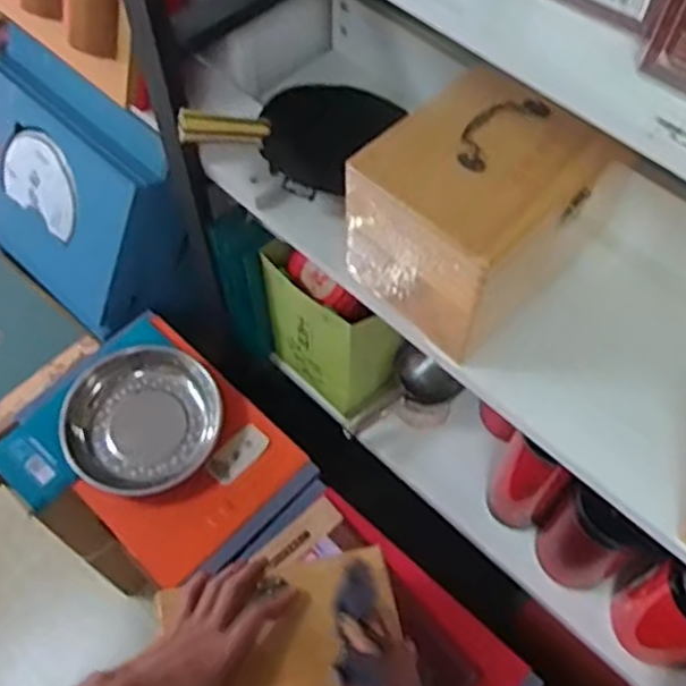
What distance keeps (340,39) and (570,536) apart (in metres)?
0.64

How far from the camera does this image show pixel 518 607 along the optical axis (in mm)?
1277

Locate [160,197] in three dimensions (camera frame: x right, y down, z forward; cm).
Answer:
(-24.9, -19.8, 99.9)

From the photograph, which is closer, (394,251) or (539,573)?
(394,251)

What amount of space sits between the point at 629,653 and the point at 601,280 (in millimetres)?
441

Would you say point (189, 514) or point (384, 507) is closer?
point (189, 514)

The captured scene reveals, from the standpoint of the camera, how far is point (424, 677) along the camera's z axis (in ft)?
2.65

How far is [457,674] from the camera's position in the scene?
0.80 m

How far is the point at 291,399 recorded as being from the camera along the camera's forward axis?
1343 mm

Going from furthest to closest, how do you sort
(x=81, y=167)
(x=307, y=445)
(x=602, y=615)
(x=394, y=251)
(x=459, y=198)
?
(x=307, y=445) → (x=81, y=167) → (x=602, y=615) → (x=394, y=251) → (x=459, y=198)

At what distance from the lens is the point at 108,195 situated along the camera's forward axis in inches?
38.92

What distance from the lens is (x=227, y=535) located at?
0.90 meters

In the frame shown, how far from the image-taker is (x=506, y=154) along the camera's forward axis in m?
0.60

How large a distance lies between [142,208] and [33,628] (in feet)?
3.98

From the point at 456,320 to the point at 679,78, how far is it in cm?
28.8

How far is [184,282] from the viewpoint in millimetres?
1143

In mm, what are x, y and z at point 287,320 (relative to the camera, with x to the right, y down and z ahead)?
(-68, -28, 903)

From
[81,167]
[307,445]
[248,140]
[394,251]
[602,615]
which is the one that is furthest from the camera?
[307,445]

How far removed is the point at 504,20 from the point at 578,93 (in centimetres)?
7.0

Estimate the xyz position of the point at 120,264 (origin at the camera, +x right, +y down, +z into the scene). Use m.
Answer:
(-0.311, -0.109, 1.025)

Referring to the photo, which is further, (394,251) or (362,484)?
(362,484)

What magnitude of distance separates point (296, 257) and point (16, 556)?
1.31 m

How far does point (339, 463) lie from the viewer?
4.484 ft
